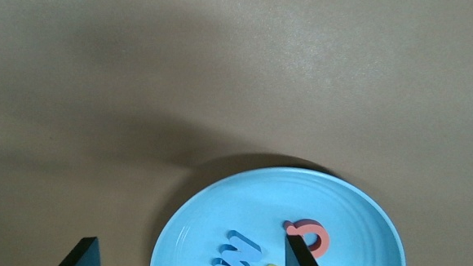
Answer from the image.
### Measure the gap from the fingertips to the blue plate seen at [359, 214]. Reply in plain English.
The blue plate seen at [359, 214] sits 14.7 cm from the gripper's fingertips.

